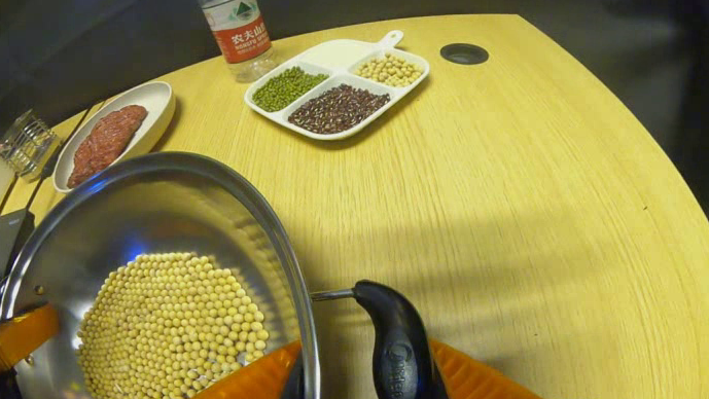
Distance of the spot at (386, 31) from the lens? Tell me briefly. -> About 15.7 inches from the camera.
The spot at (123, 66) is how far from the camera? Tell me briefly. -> Roughly 17.2 inches.
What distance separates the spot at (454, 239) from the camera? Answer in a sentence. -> It's about 7.5 inches away.
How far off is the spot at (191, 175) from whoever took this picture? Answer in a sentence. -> It's about 7.2 inches away.
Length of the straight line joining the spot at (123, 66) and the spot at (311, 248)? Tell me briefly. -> Just about 21.5 inches.
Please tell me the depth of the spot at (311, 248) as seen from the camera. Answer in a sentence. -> I'd estimate 8.2 inches.
